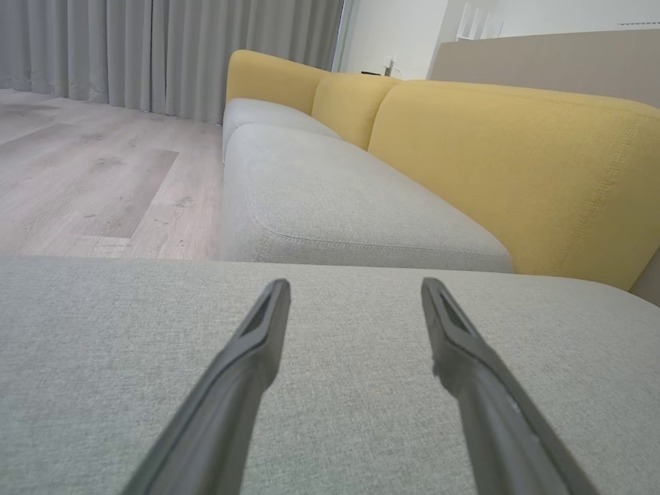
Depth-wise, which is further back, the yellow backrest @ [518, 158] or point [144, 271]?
yellow backrest @ [518, 158]
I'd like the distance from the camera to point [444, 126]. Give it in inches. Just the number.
41.2
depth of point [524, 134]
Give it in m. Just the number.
0.754
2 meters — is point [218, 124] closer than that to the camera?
no
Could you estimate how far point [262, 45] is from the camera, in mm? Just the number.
3125
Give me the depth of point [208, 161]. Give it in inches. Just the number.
80.0
